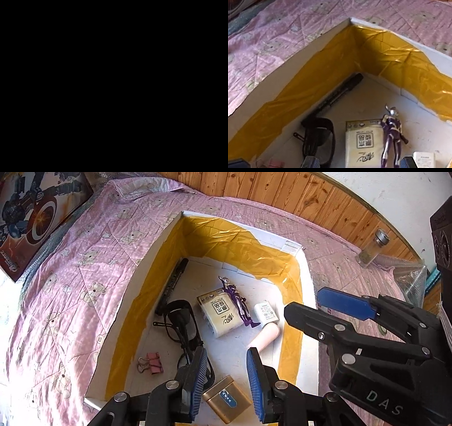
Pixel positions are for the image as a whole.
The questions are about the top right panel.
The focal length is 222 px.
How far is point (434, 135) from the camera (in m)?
0.32
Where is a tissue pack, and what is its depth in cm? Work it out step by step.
Pixel: (362, 153)
Edge pixels: (345, 147), (382, 147)
Size in the image = 382 − 345 = 37 px
True size ≈ 5.0 cm
Depth = focal length × true size / size in the image = 222 × 5.0 / 37 = 30.0 cm
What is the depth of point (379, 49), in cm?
31.9
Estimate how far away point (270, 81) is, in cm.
26.4
